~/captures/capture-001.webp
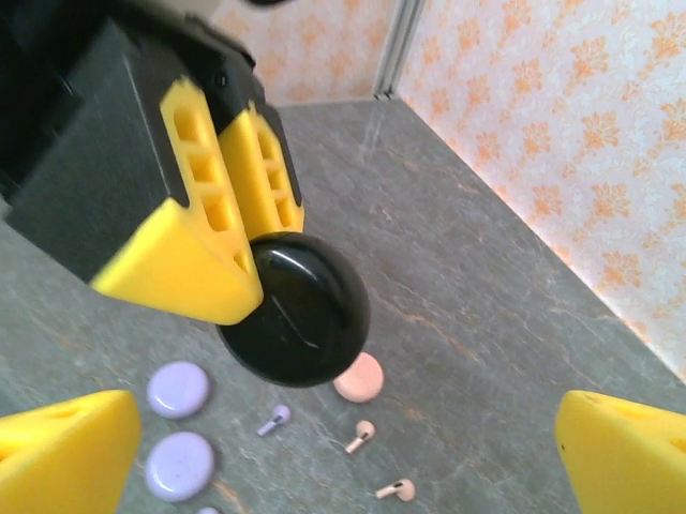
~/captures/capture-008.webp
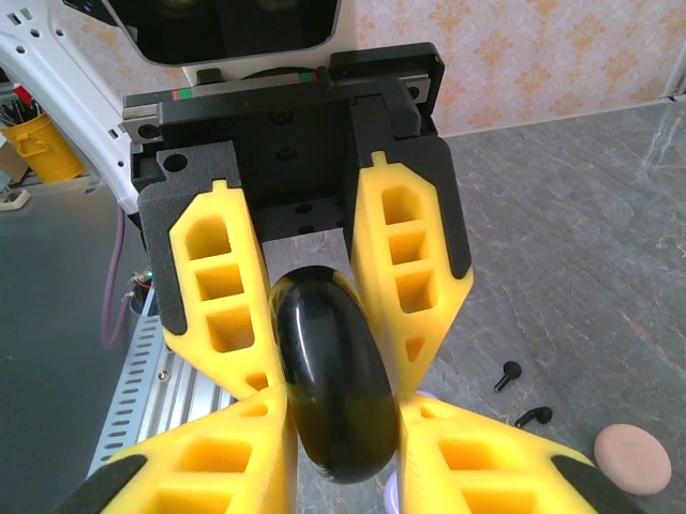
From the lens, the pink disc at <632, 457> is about 0.31 m away.
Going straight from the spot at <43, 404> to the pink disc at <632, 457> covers 0.56 m.
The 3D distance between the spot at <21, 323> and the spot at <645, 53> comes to 1.00 m.
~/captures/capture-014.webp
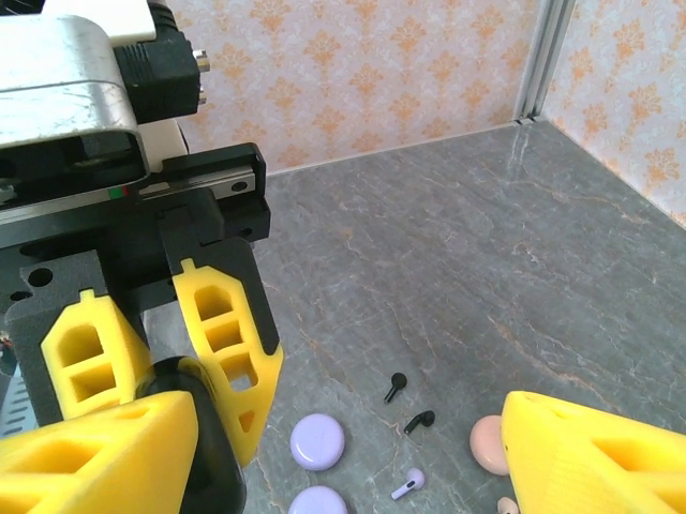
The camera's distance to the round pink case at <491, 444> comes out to 0.36 m.
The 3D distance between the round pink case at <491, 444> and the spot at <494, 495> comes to 0.04 m.
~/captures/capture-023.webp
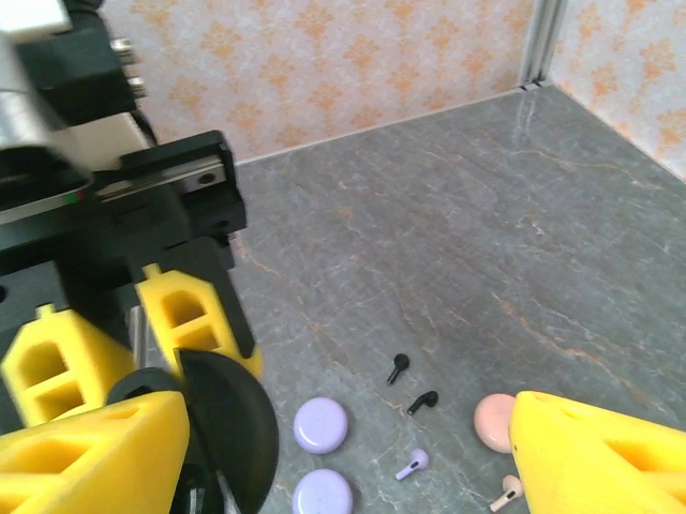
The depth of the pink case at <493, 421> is 0.36 m.
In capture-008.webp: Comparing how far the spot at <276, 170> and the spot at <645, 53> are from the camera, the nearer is the spot at <276, 170>.
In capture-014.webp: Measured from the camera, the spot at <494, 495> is 0.35 m away.
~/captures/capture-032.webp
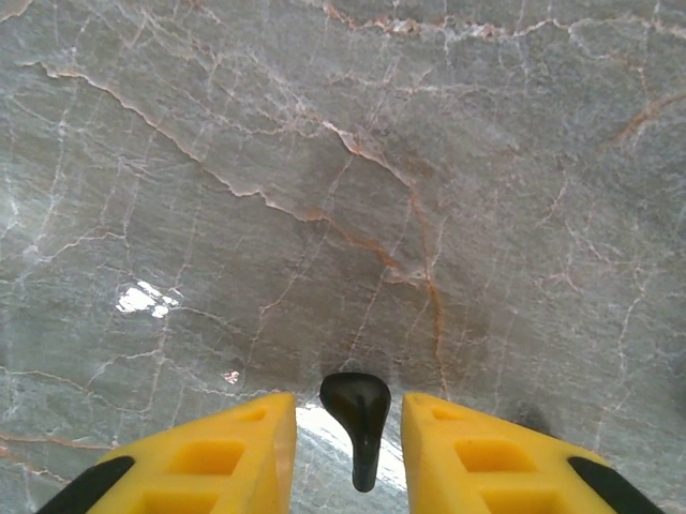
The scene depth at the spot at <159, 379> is 0.11 m.
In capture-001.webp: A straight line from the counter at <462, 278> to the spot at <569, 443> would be 0.46 m long.
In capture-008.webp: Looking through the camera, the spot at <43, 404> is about 0.44 m away.
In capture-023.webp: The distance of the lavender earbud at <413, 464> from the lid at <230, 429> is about 0.30 m.
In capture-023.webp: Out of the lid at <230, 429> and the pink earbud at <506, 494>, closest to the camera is the lid.
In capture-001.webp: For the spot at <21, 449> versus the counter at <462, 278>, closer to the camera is the spot at <21, 449>.
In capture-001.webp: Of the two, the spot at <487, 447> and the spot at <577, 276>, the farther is the spot at <577, 276>.
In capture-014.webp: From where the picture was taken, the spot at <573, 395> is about 0.41 m away.
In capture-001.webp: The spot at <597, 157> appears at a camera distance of 0.56 m.
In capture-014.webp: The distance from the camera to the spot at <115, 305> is 0.12 m.
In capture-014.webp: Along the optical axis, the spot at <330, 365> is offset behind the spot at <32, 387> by 0.33 m.
